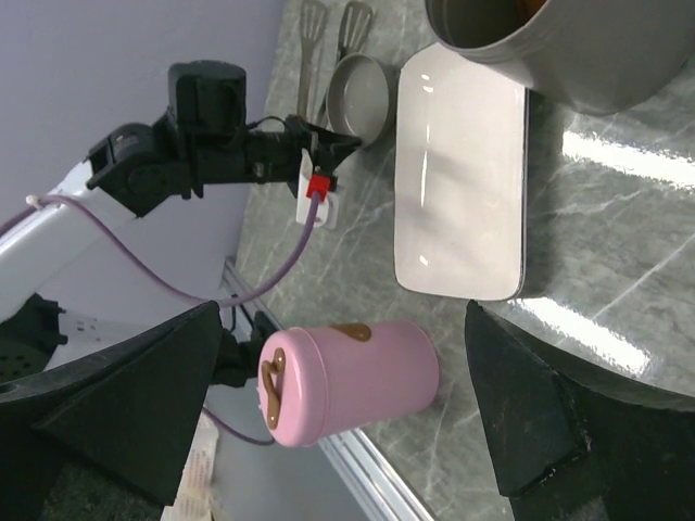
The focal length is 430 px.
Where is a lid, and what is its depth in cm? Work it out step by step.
Pixel: (293, 390)
Opposite edges: (287, 331), (297, 445)
Span in the image = √((297 − 287)² + (445 − 331)²) = 114 px
True span ≈ 10.0 cm
Depth = focal length × true span / span in the image = 430 × 10.0 / 114 = 37.7 cm
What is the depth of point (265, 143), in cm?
44.7
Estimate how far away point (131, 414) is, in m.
0.091
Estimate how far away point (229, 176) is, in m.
0.444
